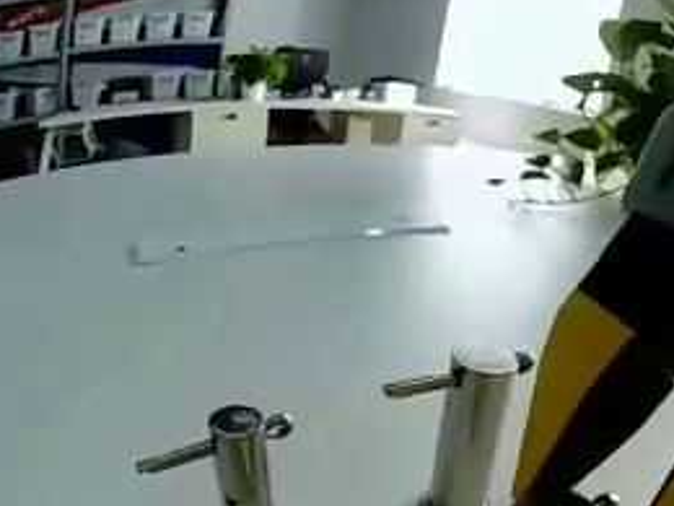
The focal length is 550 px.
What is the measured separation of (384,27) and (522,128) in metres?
2.319

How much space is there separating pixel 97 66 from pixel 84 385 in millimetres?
5315

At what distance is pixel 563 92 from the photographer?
3330mm

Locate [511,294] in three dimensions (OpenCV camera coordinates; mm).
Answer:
(125, 28, 380)

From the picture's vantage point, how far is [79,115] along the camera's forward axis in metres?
2.931

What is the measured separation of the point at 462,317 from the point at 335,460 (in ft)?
0.529

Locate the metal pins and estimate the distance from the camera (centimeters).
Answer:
(250,502), 12.3 centimeters

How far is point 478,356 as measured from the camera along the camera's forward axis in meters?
0.152

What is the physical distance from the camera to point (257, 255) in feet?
1.424

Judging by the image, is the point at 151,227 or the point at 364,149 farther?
the point at 364,149

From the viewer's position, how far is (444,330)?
1.036ft

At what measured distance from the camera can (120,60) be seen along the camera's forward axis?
4775mm

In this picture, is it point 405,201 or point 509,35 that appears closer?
point 405,201

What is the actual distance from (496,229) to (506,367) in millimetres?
431

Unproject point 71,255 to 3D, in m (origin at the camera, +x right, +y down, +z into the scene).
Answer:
(-0.233, -0.011, 0.443)

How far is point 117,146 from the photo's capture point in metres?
4.280

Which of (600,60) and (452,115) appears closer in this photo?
(600,60)

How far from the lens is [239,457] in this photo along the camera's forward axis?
4.66 inches
